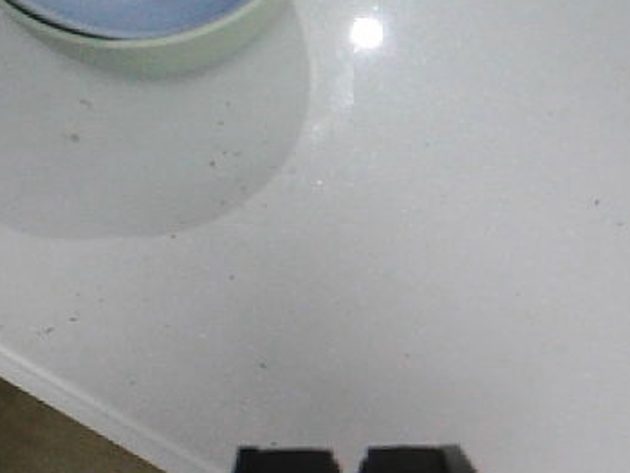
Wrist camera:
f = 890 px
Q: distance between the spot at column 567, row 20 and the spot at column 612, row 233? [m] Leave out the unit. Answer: 0.097
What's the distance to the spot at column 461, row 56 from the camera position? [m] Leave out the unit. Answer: 0.376
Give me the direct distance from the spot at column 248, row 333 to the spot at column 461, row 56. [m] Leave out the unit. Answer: 0.147
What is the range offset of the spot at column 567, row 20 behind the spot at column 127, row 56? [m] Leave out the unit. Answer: 0.060
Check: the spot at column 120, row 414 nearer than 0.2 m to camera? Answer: No
